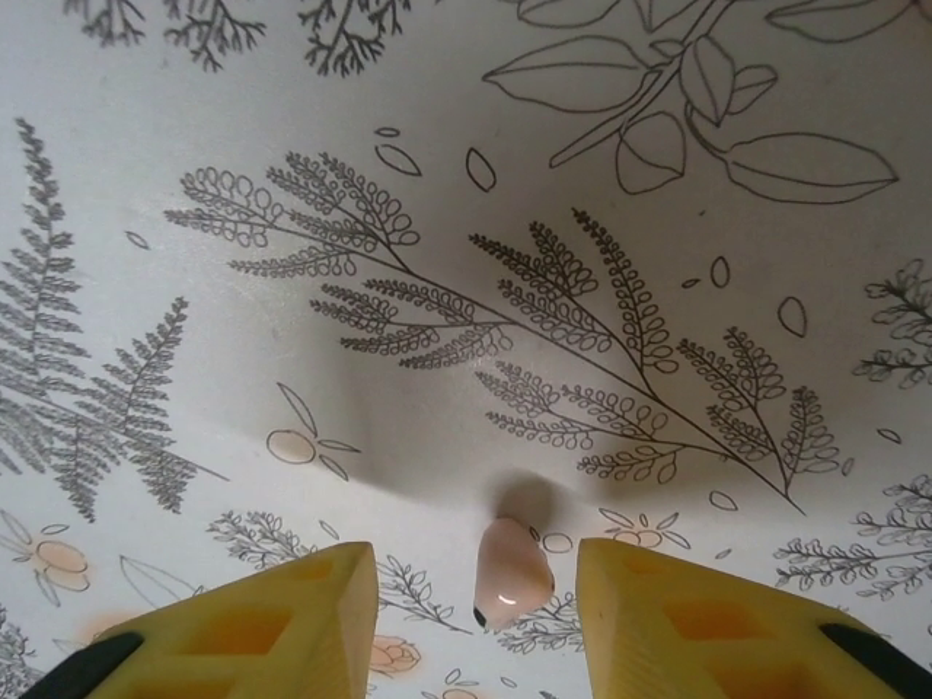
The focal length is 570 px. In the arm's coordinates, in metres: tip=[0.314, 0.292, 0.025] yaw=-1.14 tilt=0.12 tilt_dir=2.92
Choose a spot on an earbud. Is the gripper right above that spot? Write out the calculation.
Earbud: at (513, 571)
Spot straight below the gripper: (478, 553)
Error right in the image ≈ 0.006 m
Error up in the image ≈ -0.001 m
Image right, in the arm's axes = (cos(yaw), sin(yaw)) = (cos(-1.14), sin(-1.14)) = (0.418, -0.909)
Image up, in the arm's axes = (-sin(yaw), cos(yaw)) = (0.909, 0.418)
Move = error right * image right + error up * image up = 0.006 * (0.418, -0.909) + (-0.001) * (0.909, 0.418) = (0.002, -0.006) m
Target = tip + move = (0.314, 0.292) + (0.002, -0.006) = (0.316, 0.286) m
Distance to move = sqrt(0.002^2 + (-0.006)^2) = 0.006 m
Lined up (within 0.02 m)? 0.006 < 0.02, so yes
